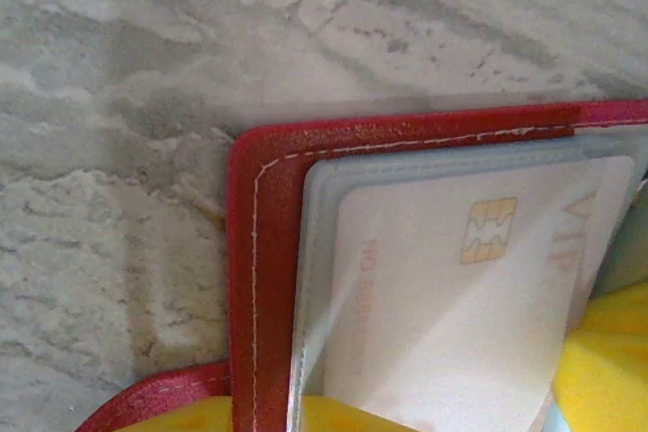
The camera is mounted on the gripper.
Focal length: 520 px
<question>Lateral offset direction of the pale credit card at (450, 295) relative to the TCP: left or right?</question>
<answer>right</answer>
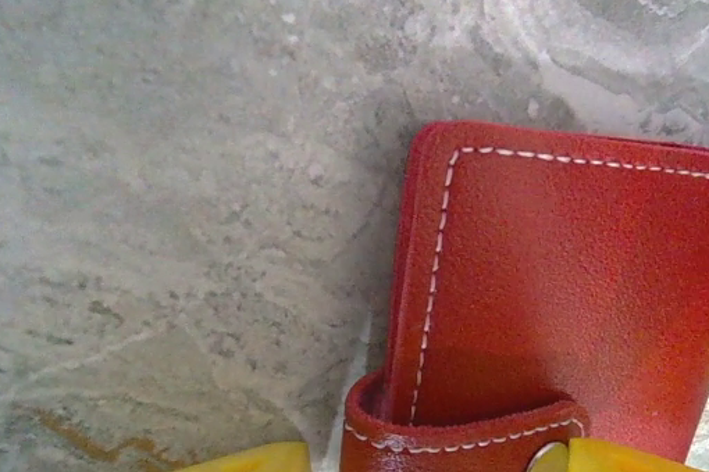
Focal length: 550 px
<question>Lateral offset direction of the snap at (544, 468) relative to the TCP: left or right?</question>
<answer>right</answer>
